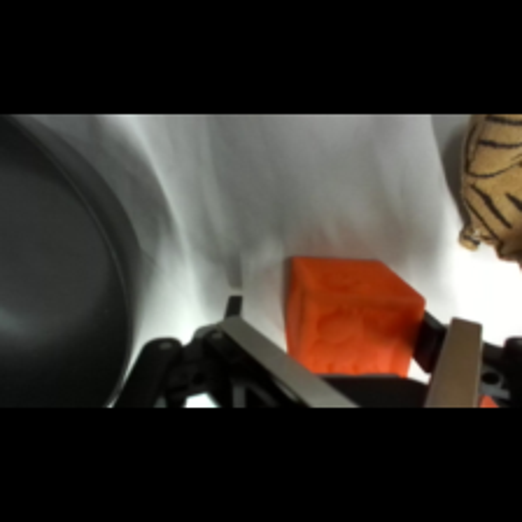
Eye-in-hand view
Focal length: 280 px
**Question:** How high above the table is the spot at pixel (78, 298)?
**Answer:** around 0.0 inches

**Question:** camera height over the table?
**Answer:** around 6.4 inches

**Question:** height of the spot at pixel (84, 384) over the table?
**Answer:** around 1.6 inches

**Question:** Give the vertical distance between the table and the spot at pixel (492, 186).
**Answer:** around 1.1 inches

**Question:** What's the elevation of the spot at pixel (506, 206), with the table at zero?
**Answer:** around 1.2 inches

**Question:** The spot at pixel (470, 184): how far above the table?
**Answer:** around 0.8 inches

